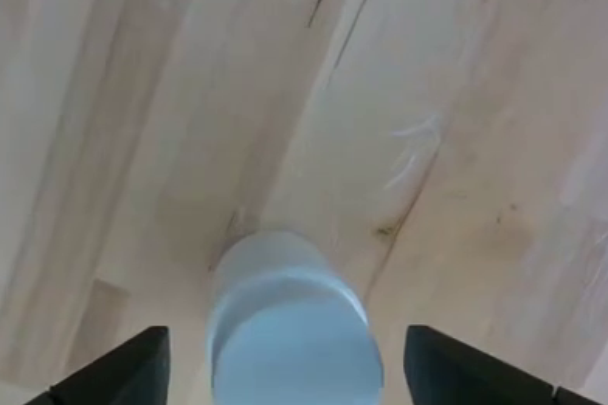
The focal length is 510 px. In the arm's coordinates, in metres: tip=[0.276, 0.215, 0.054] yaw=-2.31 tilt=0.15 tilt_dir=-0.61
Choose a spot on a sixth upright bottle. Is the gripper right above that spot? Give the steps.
Sixth upright bottle: at (293, 363)
Where the gripper would land: (301, 353)
Gap right in the image ≈ -0.002 m
Gap up in the image ≈ -0.001 m
Image right, in the arm's axes = (cos(yaw), sin(yaw)) = (cos(-2.31), sin(-2.31)) = (-0.674, -0.739)
Image up, in the arm's axes = (-sin(yaw), cos(yaw)) = (0.739, -0.674)
Move = gap right × image right + gap up × image up = -0.002 × (-0.674, -0.739) + (-0.001) × (0.739, -0.674) = (0.001, 0.002) m
New position = tip + move = (0.276, 0.215) + (0.001, 0.002) = (0.277, 0.217) m
Length of the move = √(0.001² + 0.002²) = 0.002 m
Lined up (within 0.02 m)? 0.002 < 0.02, so yes
